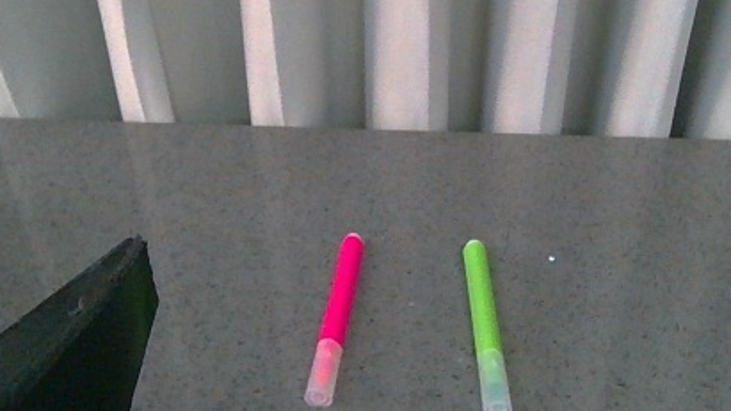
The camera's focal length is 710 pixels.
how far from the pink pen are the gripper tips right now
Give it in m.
0.341
